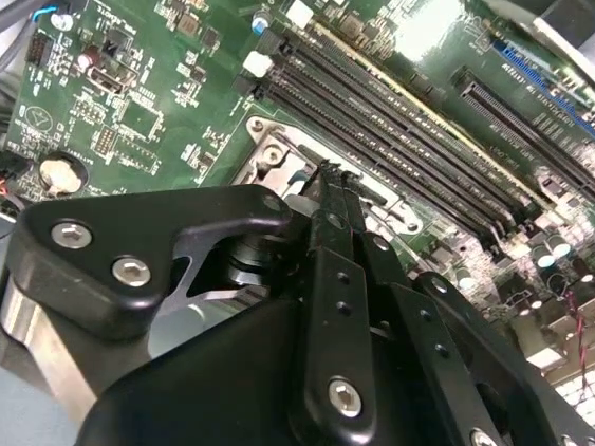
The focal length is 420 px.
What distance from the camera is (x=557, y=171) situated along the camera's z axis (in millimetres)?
180

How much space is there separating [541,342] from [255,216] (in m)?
0.20

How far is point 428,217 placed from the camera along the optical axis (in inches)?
8.34

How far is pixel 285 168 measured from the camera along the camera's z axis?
7.54 inches

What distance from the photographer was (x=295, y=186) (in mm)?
197

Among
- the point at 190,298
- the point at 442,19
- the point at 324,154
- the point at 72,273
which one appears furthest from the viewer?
the point at 324,154

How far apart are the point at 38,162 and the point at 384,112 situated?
16.9 centimetres

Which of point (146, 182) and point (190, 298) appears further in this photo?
point (146, 182)

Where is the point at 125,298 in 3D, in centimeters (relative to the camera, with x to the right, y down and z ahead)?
(-2.7, 1.2, 6.6)

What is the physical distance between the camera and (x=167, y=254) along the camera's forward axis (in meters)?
0.08

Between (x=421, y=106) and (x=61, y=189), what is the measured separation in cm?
17.7

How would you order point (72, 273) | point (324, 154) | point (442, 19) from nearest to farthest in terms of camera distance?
point (72, 273), point (442, 19), point (324, 154)

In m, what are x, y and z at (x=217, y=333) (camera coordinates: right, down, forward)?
(-0.014, 0.019, 0.073)

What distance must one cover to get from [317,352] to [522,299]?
7.86 inches

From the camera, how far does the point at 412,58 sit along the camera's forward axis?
6.51 inches

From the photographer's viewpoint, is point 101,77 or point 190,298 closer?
point 190,298

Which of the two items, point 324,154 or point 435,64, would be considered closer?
point 435,64

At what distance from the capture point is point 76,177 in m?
0.20

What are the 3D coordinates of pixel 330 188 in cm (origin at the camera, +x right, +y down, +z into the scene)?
(1.1, -1.2, 14.4)

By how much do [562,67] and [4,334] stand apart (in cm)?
13.3

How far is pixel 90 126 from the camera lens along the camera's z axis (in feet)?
0.64

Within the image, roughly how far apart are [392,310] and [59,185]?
0.19m

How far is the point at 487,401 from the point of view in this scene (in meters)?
0.09
